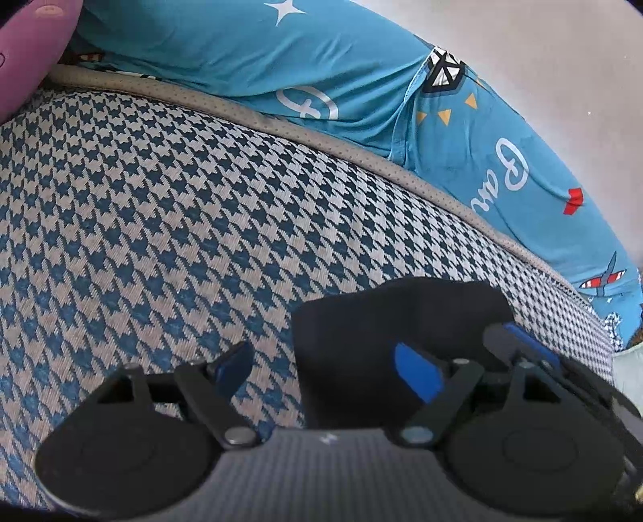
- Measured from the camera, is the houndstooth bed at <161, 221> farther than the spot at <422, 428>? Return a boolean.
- true
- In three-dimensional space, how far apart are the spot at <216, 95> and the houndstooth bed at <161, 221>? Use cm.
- Best guess: 19.3 centimeters.
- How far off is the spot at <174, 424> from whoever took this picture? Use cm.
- The depth is 5.9 centimeters.
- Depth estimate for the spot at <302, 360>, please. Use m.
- Looks like 0.200 meters.
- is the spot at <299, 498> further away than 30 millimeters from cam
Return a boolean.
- true
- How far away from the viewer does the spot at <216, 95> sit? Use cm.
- Maybe 28.8 centimeters.
